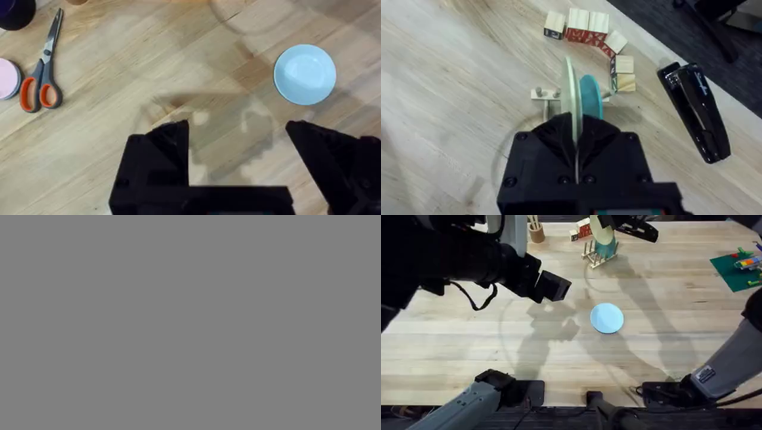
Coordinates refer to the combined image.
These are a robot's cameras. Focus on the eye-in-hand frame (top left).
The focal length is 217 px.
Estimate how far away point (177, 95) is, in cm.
42.0
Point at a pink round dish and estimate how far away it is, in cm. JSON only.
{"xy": [9, 77], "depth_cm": 41.8}
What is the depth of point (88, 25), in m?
0.43
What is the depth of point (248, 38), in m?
0.42
